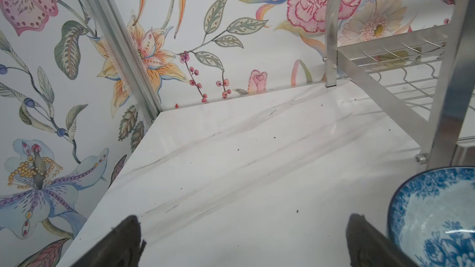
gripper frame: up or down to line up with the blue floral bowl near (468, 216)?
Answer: down
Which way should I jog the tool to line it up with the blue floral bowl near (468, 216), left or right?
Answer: right
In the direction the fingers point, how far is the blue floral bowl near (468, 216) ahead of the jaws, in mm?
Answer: 45
